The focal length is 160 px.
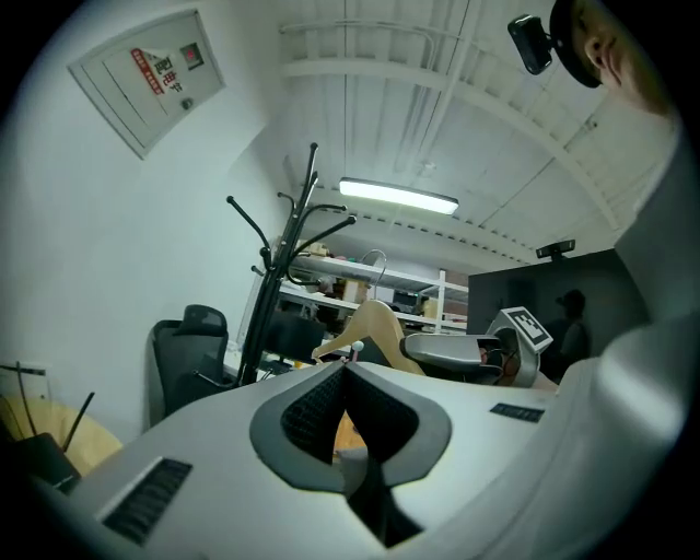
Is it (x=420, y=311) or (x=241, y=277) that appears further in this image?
(x=420, y=311)

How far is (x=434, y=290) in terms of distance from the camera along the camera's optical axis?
6.366ft

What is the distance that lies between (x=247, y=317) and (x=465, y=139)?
111.18 inches

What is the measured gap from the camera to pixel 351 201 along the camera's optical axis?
2.223 metres

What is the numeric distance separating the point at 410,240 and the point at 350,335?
8.752 feet

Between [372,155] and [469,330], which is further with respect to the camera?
[372,155]

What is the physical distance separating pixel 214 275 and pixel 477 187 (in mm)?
2744

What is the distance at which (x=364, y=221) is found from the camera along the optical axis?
2695 mm

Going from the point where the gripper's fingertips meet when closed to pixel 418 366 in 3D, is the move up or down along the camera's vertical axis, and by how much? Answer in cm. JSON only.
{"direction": "down", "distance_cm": 3.9}

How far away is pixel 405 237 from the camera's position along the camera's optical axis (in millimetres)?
2614

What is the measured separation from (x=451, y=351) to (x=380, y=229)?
8.840 feet

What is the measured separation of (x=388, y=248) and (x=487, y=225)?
64.13 inches

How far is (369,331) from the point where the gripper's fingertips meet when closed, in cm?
10.5

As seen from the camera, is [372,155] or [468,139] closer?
[468,139]

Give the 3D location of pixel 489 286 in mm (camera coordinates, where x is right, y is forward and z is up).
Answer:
(907, 849, -77)

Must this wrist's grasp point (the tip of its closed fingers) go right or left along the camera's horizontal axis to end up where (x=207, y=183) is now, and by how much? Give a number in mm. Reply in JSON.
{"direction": "left", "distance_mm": 740}

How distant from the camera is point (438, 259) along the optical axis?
2624 millimetres

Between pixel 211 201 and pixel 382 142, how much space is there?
1590mm

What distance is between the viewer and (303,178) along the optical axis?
212.8cm

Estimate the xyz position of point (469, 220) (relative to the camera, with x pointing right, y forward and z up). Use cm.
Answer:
(185.6, 207.1, 80.3)

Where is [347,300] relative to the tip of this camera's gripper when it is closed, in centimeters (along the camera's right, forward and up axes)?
(1.2, 193.2, -27.6)

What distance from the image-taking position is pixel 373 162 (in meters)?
1.650

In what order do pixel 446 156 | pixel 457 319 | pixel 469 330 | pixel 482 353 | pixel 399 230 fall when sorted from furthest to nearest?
pixel 399 230, pixel 457 319, pixel 446 156, pixel 469 330, pixel 482 353

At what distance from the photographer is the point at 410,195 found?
1.432m

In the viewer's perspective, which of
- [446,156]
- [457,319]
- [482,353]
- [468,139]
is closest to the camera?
[482,353]

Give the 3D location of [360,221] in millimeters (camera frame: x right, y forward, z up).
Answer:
(247, 2692, 882)

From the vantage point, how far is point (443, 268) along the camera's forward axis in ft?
9.392
